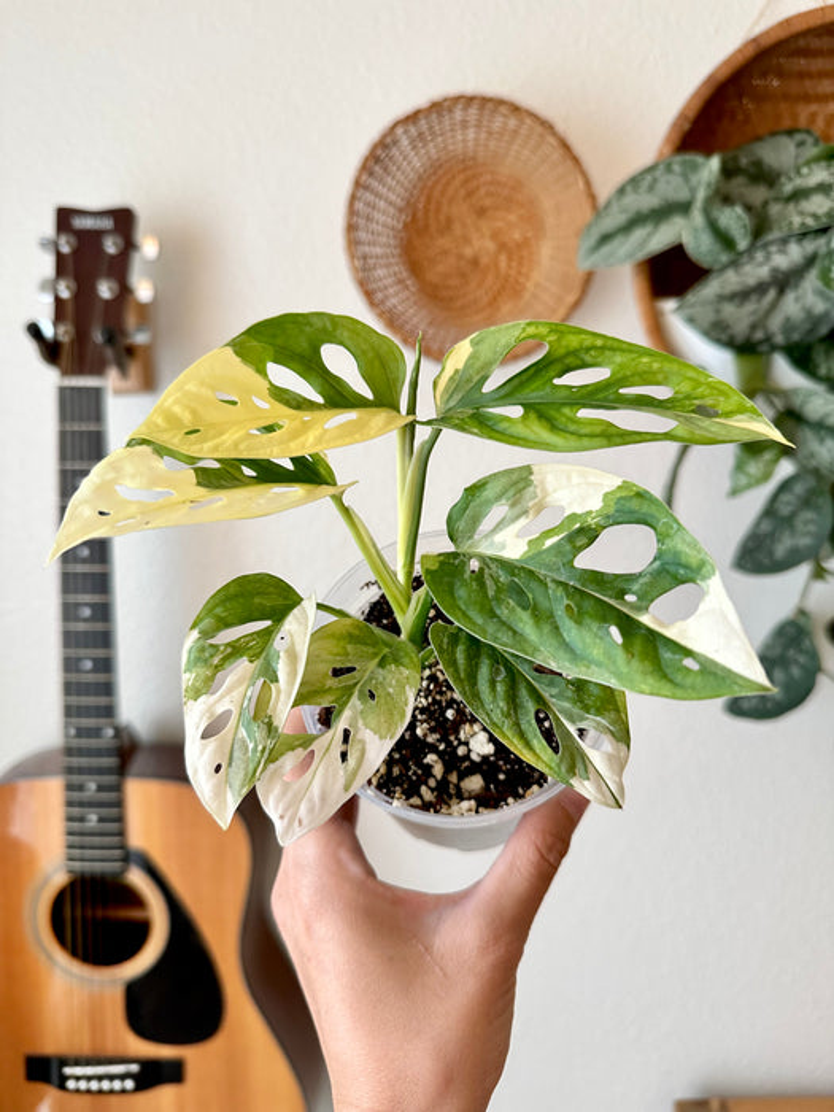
Going straight from the woven rattan wall basket at column 467, row 221 to the guitar bridge at column 104, row 1073 covers 0.797 m.
Measured point to point, pixel column 313, row 102 and pixel column 335, row 183 are 0.070 m apart.
From the viewpoint of this photo, the guitar bridge is 1.112 m away.
From where the picture was taken, the woven rattan wall basket at column 467, row 221 is about 1.101 m away.
Looking through the camera, pixel column 150, row 938 is about 1.111 m away.
The segment joining pixel column 150, row 938 and pixel column 91, row 15 has a length of 0.793 m.
The picture puts pixel column 335, row 183 at a depth of 1.117 m.
